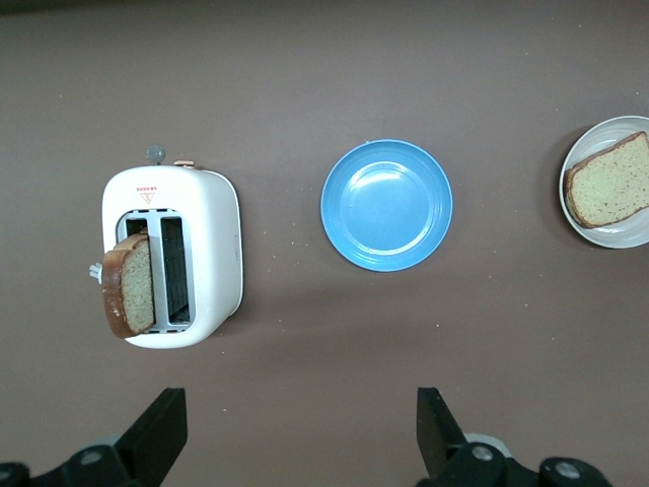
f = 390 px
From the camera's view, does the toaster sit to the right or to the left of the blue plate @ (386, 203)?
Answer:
left
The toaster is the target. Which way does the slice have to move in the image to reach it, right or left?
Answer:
left
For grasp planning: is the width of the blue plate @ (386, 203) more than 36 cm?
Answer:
no
